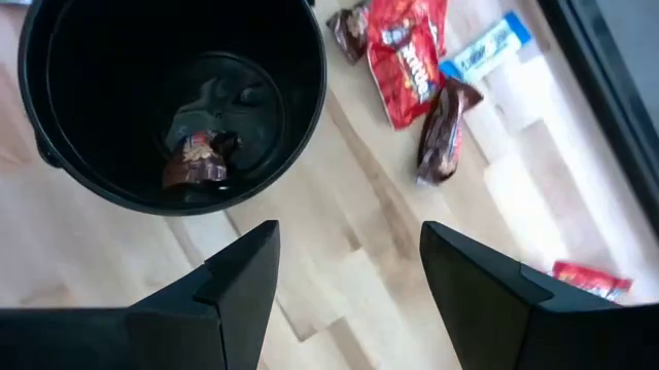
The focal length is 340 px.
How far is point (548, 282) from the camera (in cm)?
6.6
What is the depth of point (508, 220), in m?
0.319
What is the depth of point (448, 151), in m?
0.286
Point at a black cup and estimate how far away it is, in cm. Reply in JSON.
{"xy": [119, 61], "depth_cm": 22.4}
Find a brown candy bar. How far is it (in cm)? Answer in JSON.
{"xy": [458, 97], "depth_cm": 28.7}
